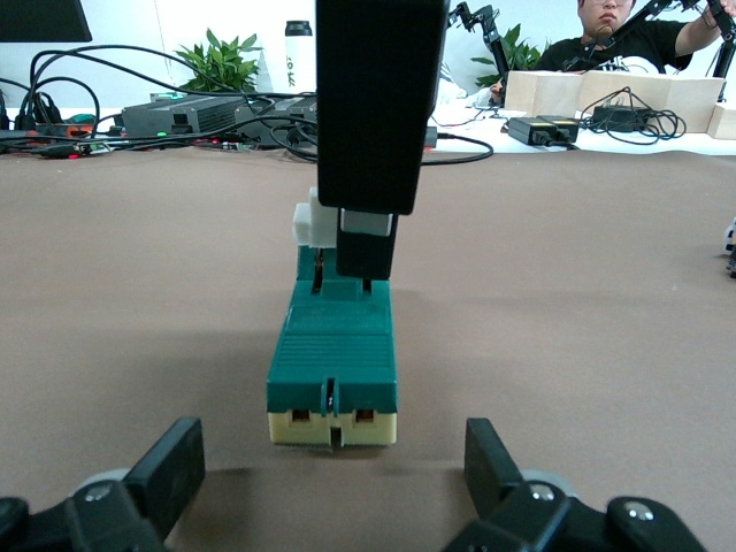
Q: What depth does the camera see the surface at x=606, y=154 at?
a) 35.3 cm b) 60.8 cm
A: b) 60.8 cm
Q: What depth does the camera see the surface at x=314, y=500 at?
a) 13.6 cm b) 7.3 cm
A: a) 13.6 cm
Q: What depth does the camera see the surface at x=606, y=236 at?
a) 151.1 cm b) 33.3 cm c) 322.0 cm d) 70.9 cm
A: b) 33.3 cm
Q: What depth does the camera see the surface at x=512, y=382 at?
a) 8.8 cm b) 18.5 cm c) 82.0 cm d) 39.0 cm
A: b) 18.5 cm
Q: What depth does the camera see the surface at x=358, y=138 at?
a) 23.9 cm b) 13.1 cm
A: b) 13.1 cm
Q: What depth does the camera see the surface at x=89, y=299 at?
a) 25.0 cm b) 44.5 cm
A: a) 25.0 cm
